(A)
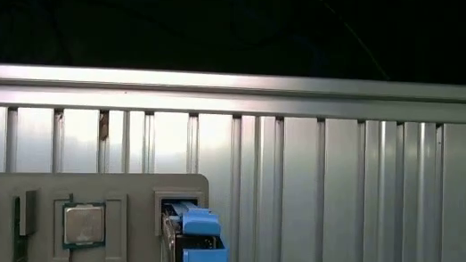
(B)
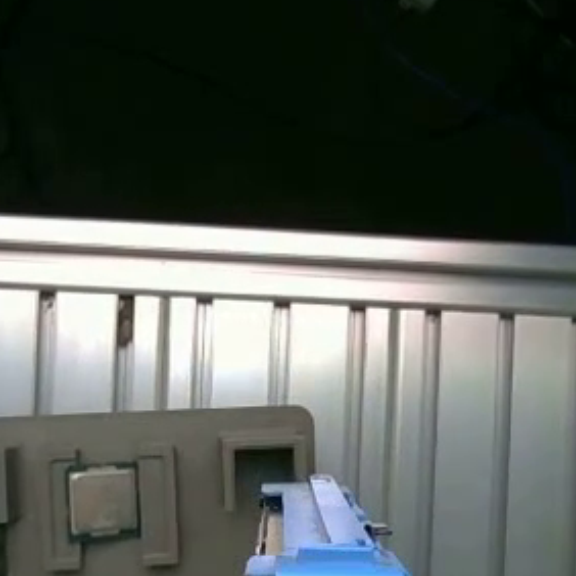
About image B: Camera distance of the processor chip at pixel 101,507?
39.5 cm
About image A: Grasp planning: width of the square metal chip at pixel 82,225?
3.2 cm
